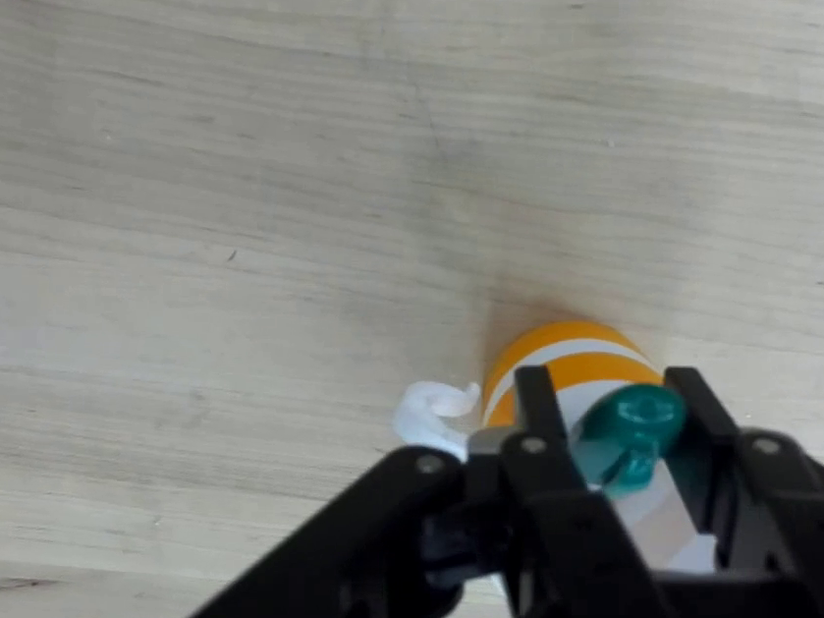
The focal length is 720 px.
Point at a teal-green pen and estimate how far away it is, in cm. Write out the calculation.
Position in the image: (640, 410)
Edge pixels: (588, 410), (663, 457)
Size in pixels = sqrt((663 - 588)**2 + (457 - 410)**2) = 89 px
True size ~ 1.9 cm
Depth = focal length * true size / size in pixels = 720 * 1.9 / 89 = 15.4 cm
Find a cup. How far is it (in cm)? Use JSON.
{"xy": [578, 365], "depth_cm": 22.0}
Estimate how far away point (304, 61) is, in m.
0.227
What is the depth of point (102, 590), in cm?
29.3
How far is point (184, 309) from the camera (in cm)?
25.3
